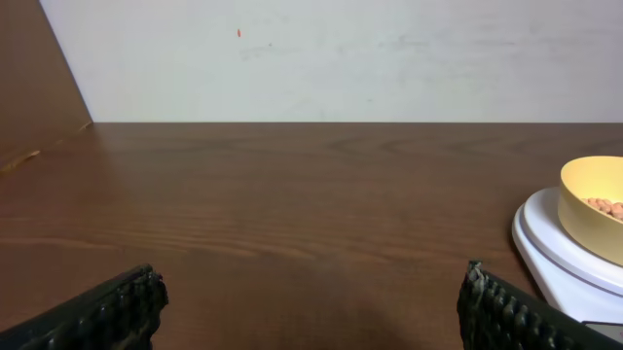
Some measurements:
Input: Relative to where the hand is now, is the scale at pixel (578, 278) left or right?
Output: Right
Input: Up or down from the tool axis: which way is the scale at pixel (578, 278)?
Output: Down
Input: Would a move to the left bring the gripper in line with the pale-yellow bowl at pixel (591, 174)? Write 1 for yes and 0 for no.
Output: 0
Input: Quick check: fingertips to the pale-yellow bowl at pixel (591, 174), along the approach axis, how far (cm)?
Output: 20 cm
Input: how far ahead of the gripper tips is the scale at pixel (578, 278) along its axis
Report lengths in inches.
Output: 5 in
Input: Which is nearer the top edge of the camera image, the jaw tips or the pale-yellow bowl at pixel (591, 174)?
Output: The pale-yellow bowl at pixel (591, 174)
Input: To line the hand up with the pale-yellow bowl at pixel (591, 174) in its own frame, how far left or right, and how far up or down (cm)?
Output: Right by 27 cm, down by 6 cm
